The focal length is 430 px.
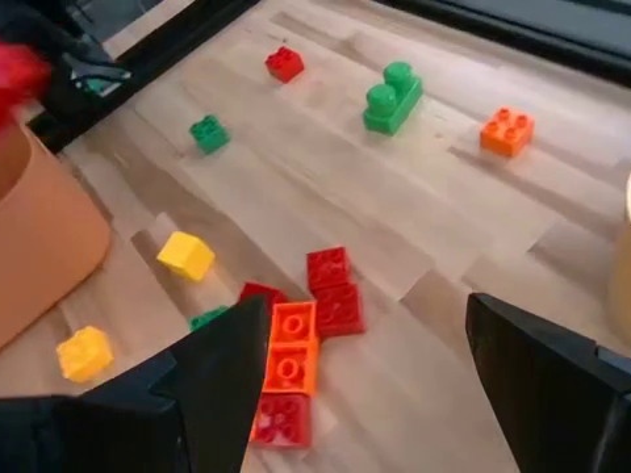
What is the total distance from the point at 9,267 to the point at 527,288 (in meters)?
0.404

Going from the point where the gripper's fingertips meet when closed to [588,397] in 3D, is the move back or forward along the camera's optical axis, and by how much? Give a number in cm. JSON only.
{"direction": "back", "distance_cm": 4.7}

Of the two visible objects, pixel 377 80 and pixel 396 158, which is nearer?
pixel 396 158

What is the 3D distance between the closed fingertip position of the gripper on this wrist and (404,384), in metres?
0.199

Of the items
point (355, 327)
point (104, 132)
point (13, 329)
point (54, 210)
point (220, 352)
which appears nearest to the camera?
point (220, 352)

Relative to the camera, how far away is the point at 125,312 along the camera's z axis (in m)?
0.389

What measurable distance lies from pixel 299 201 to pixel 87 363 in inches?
8.72

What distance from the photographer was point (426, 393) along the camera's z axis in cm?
27.7

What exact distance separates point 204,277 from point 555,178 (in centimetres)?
30.5

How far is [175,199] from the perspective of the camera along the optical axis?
44.9 cm

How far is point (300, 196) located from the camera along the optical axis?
1.310ft

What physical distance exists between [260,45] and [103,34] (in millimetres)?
2640

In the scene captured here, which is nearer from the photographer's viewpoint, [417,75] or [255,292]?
[255,292]

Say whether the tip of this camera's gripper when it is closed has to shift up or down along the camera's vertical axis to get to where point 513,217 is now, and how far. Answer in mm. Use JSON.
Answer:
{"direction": "up", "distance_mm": 33}

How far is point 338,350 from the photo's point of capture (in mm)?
311

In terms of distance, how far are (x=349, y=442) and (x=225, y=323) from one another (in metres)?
0.227

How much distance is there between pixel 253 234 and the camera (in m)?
0.392

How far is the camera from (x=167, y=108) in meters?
0.541

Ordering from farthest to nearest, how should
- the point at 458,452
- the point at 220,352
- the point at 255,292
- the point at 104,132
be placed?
the point at 104,132 > the point at 255,292 > the point at 458,452 > the point at 220,352

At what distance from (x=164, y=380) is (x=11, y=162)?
48.6cm

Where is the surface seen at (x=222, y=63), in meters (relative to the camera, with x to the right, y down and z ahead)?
(-0.120, -0.224, 0.557)

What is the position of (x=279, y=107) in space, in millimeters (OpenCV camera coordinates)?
(-40, -144, 477)

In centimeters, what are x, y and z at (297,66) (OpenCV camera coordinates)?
(-2.0, -19.7, 49.3)

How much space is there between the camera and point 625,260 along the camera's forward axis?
20.9 cm

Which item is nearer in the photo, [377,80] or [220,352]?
[220,352]

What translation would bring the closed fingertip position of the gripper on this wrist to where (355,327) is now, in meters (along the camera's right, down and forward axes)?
(0.014, 0.047, 0.195)

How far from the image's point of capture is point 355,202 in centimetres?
37.7
